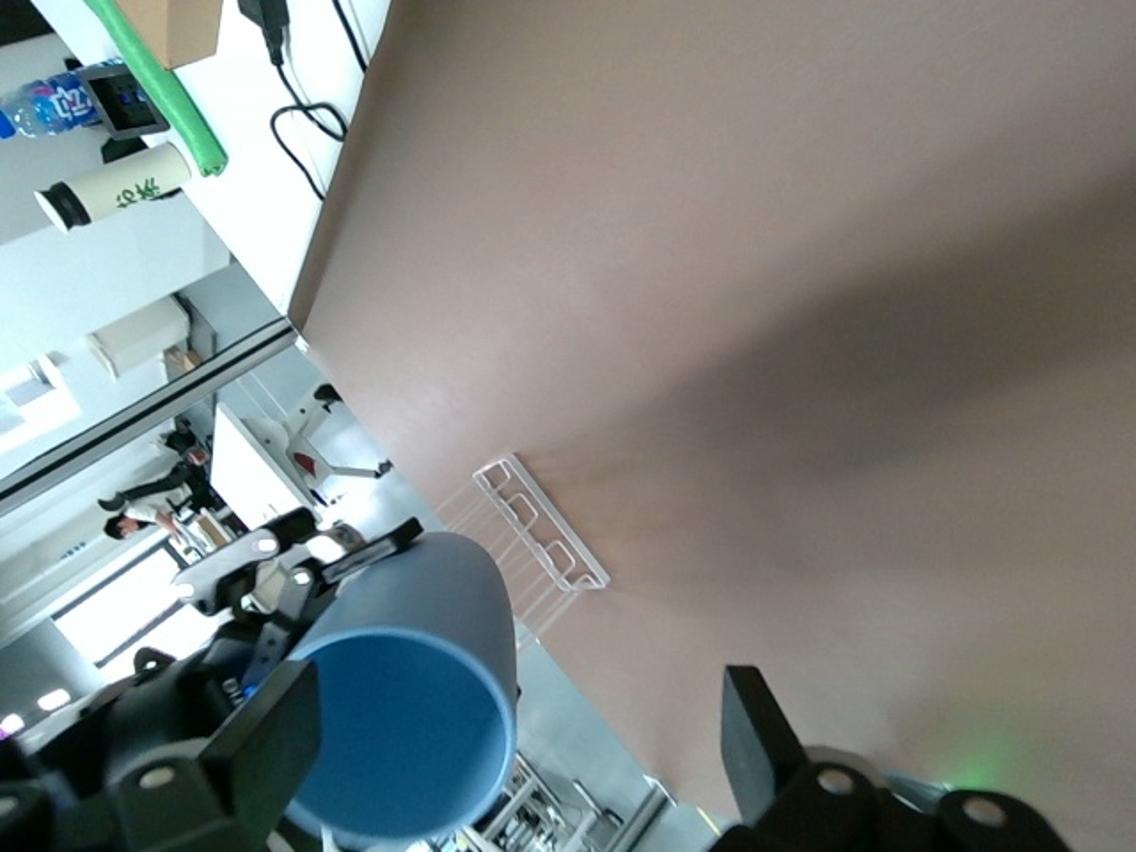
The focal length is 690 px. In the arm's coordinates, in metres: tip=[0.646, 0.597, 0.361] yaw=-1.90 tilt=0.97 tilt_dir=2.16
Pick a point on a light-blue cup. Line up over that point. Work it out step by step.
Light-blue cup: pixel (373, 785)
Spot straight below the gripper: (1010, 149)
Offset right in the picture ≈ -0.055 m
Offset up in the picture ≈ -0.120 m
Picture right, in the arm's axes = (cos(yaw), sin(yaw)) = (cos(-1.90), sin(-1.90)) = (-0.323, -0.946)
Picture up, in the arm's axes = (-sin(yaw), cos(yaw)) = (0.946, -0.323)
Move = offset right · picture right + offset up · picture up = -0.055 · (-0.323, -0.946) + (-0.120) · (0.946, -0.323) = (-0.096, 0.091) m
New position = tip + move = (0.646, 0.597) + (-0.096, 0.091) = (0.550, 0.688) m
Length of the move = √((-0.096)² + 0.091²) = 0.132 m
Lined up to begin with (within 0.02 m)? 0.132 ≥ 0.02, so no
